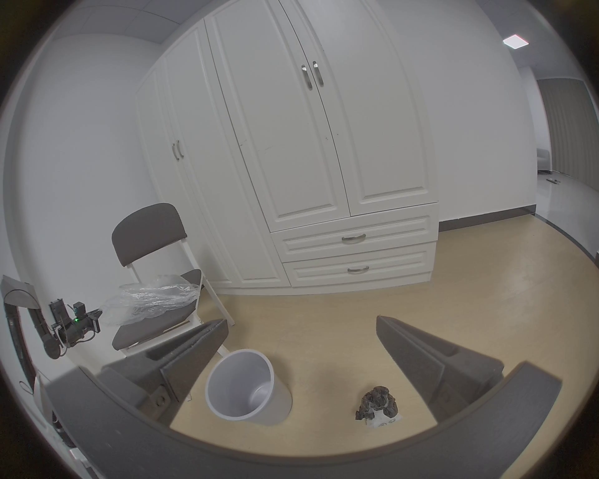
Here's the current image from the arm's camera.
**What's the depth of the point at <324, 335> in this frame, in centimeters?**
67.9 cm.

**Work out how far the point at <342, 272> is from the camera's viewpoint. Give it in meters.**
0.822 m.

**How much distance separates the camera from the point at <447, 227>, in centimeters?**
104.9 cm.

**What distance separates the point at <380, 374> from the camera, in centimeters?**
44.0 cm.

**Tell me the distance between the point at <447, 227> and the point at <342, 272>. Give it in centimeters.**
106.4 cm.

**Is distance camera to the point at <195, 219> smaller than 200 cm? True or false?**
True.

